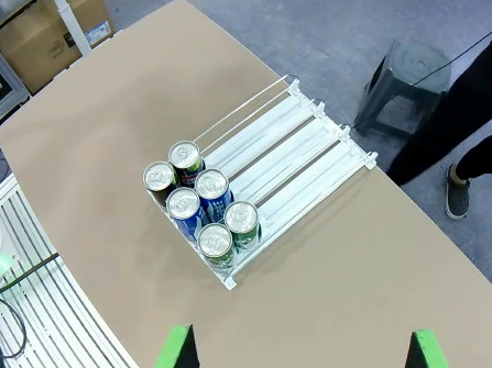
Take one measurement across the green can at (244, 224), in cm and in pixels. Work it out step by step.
Real size ~ 4.6 cm
Opposite edges: (229, 228), (259, 222)
Apparent size = sqrt((259 - 229)**2 + (228 - 222)**2) = 31 px
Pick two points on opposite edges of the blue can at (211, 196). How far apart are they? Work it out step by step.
Real size ~ 4.7 cm
Opposite edges: (201, 201), (230, 188)
Apparent size = sqrt((230 - 201)**2 + (201 - 188)**2) = 32 px
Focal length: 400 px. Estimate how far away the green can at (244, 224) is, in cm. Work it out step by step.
Distance = focal length * real size / apparent size = 400 * 4.6 / 31 = 59.4 cm
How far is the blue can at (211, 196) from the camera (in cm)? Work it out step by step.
Distance = focal length * real size / apparent size = 400 * 4.7 / 32 = 58.8 cm
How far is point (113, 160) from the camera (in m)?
0.75
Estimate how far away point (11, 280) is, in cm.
78.8
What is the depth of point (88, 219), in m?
0.71
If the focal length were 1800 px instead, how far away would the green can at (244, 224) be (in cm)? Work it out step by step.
Distance = focal length * real size / apparent size = 1800 * 4.6 / 31 = 267.1 cm
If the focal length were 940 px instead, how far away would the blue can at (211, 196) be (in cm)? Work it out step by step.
Distance = focal length * real size / apparent size = 940 * 4.7 / 32 = 138.1 cm
